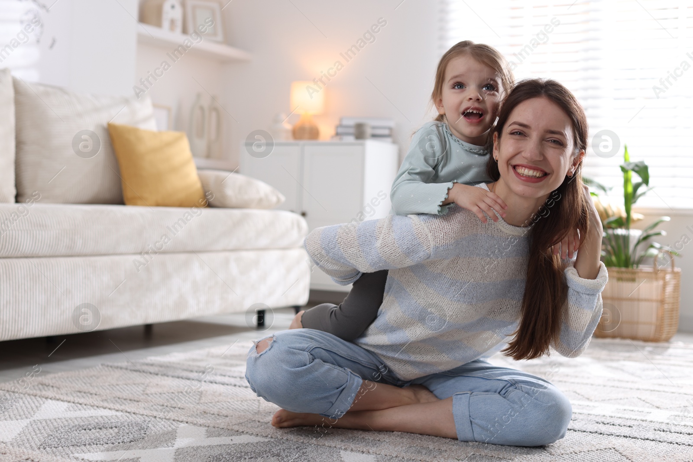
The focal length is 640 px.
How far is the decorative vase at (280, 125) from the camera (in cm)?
385.7
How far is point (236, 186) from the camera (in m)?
2.578
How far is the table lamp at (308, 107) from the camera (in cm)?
384.0
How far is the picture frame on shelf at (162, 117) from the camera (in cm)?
385.2
